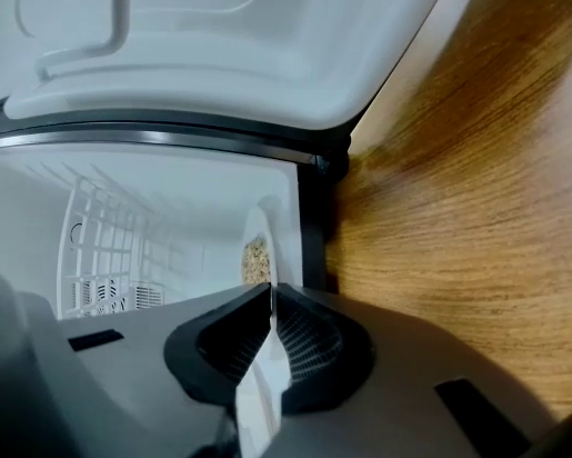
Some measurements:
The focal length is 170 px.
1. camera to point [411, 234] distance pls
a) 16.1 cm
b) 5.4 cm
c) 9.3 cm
c) 9.3 cm
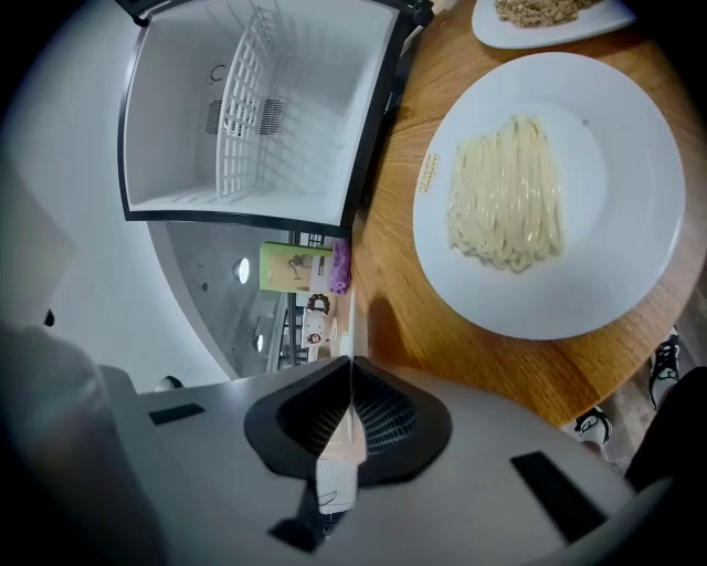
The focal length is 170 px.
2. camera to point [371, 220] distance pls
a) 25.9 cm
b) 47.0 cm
a) 25.9 cm
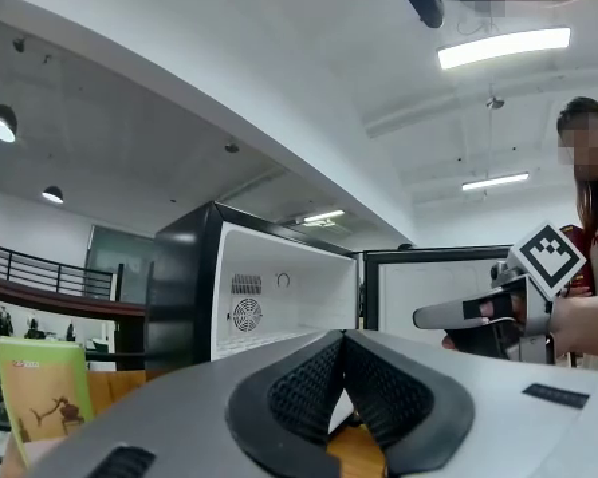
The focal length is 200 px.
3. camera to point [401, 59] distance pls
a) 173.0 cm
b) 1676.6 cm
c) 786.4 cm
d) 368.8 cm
a) 173.0 cm
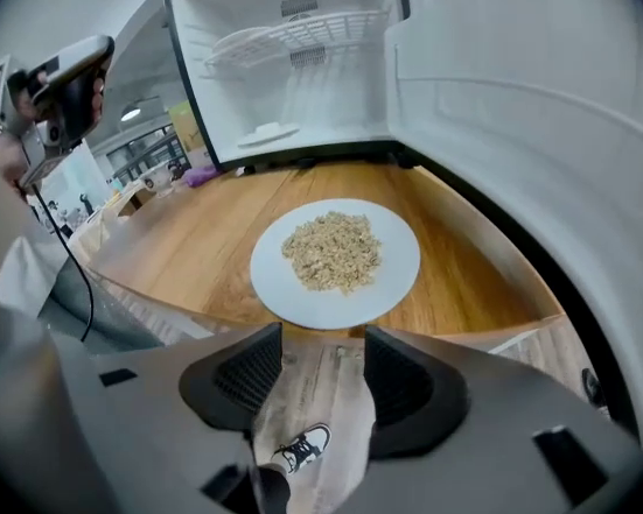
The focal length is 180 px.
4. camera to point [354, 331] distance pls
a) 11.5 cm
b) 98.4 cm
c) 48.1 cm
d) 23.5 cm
a) 11.5 cm
